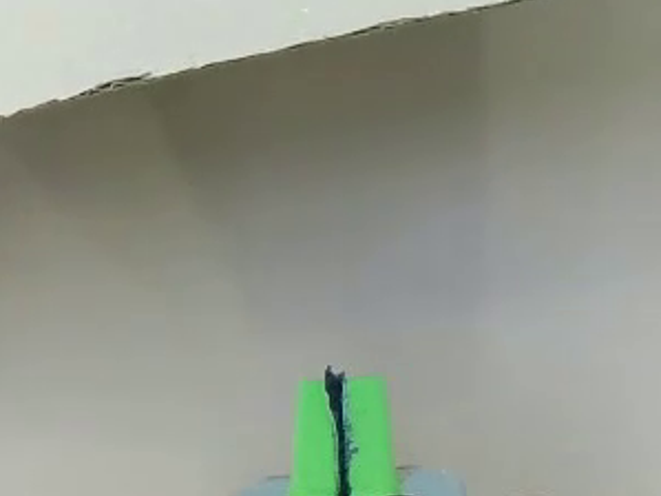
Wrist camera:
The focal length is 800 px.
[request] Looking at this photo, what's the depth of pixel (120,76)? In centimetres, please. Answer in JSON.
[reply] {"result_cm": 16.6}
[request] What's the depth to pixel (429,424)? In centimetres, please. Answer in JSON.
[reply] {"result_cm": 29.5}
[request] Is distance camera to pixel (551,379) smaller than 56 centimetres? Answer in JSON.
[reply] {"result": true}
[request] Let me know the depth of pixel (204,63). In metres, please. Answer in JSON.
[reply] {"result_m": 0.163}
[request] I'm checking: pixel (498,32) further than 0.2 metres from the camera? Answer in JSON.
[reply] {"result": true}
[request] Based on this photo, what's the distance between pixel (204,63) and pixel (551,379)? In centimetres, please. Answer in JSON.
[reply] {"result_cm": 18.9}
